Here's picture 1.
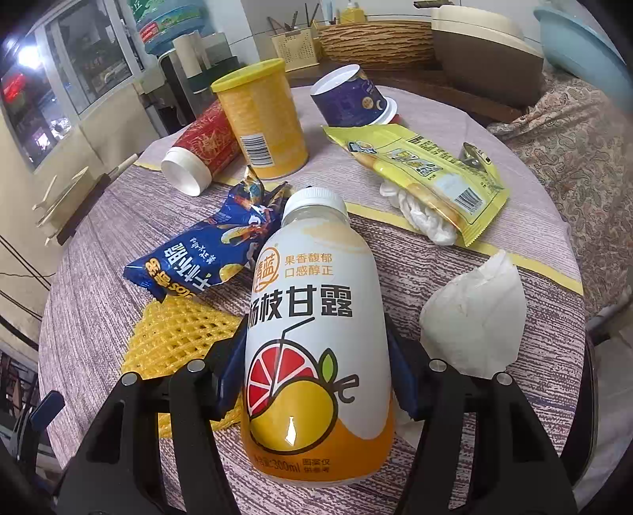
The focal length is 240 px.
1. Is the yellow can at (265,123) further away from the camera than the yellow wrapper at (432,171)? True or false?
True
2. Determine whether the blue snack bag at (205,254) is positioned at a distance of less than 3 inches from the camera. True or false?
False
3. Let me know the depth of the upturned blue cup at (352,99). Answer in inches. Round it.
It's 8 inches away.
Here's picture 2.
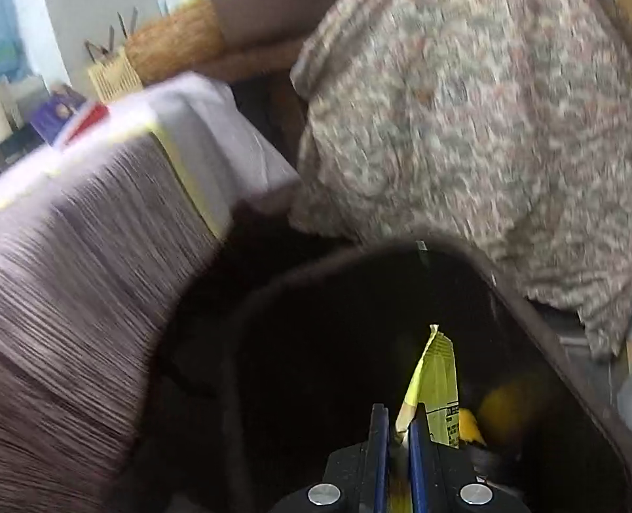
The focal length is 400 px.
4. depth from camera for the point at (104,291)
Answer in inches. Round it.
The depth is 7 inches.
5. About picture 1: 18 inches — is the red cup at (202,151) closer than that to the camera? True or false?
True
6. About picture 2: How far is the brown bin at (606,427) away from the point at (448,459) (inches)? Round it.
5 inches or so.
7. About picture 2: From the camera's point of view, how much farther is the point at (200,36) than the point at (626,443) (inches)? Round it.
21 inches, approximately.
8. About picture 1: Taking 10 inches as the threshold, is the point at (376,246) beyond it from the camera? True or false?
False
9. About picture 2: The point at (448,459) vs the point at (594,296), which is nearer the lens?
The nearer one is the point at (448,459).
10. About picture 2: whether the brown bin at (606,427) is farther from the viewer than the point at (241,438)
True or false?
False
